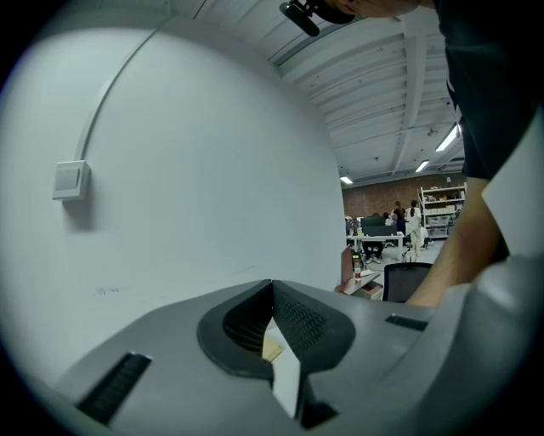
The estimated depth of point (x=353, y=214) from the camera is 573.5cm.
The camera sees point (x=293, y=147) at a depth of 78.3cm.
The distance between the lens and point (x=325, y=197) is 109.9cm.
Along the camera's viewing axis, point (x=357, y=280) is 119.6cm out.
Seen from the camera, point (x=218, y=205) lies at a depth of 40.6cm.
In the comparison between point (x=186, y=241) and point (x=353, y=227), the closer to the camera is point (x=186, y=241).
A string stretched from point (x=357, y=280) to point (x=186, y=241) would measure 160.4cm.
